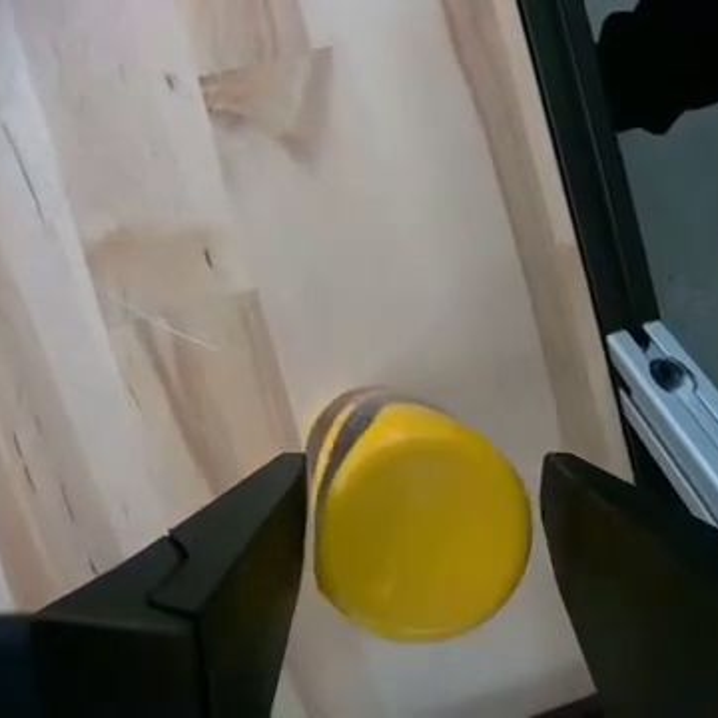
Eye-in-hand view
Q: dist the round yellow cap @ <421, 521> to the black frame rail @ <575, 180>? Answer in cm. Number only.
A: 14.2
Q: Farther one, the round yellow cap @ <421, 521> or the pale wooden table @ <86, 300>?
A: pale wooden table
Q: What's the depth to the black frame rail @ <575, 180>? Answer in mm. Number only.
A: 197
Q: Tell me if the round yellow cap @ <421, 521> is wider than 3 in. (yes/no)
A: No
